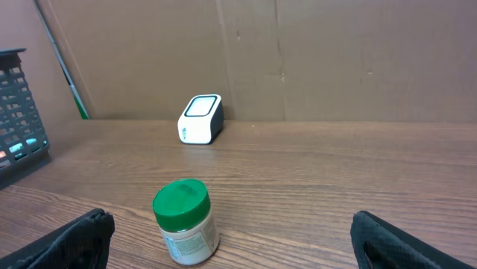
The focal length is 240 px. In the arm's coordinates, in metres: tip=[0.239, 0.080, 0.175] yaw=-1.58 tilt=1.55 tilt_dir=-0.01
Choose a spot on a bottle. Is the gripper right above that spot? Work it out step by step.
Bottle: pixel (181, 202)
Spot straight below the gripper: below the picture
Offset right in the picture: about -0.079 m
Offset up in the picture: about 0.142 m
Picture right, in the arm's axes = (cos(yaw), sin(yaw)) = (cos(-1.58), sin(-1.58)) = (-0.009, -1.000)
Picture up, in the arm's axes = (-sin(yaw), cos(yaw)) = (1.000, -0.009)
Move = offset right * picture right + offset up * picture up = -0.079 * (-0.009, -1.000) + 0.142 * (1.000, -0.009) = (0.143, 0.078) m
Target = tip + move = (0.239, 0.080) + (0.143, 0.078) = (0.382, 0.158) m
Length of the move = sqrt(0.143^2 + 0.078^2) = 0.163 m
Lined up (within 0.02 m)? 0.163 >= 0.02, so no
